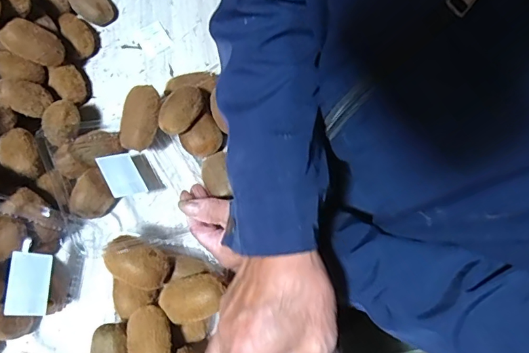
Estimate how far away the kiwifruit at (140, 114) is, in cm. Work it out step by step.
Endpoints: (144, 85), (135, 150)
Real size ≈ 7.3 cm
Size in the image = √((144 - 135)² + (150 - 85)²) = 66 px
Focal length ≈ 450 px
Depth = focal length · real size / size in the image = 450 · 7.3 / 66 = 49.8 cm
